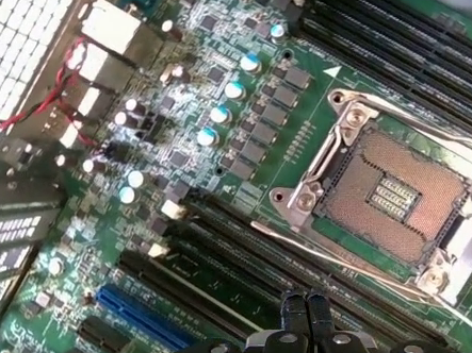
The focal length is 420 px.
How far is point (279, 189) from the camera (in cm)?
20.5
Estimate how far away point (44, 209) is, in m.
0.206
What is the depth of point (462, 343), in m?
0.198
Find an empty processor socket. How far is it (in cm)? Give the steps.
Location: (392, 189)
Edges: (337, 165), (447, 229)
Size in the image = √((447 - 337)² + (229 - 165)²) = 127 px
Actual size ≈ 5.9 cm
Distance = focal length · actual size / size in the image = 420 · 5.9 / 127 = 19.5 cm
